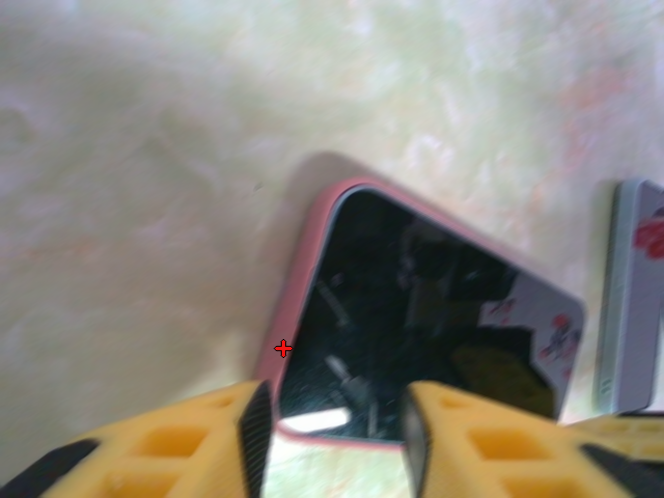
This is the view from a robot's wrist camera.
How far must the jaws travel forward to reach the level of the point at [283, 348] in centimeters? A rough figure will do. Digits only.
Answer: 1
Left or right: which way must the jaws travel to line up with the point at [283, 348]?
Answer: left
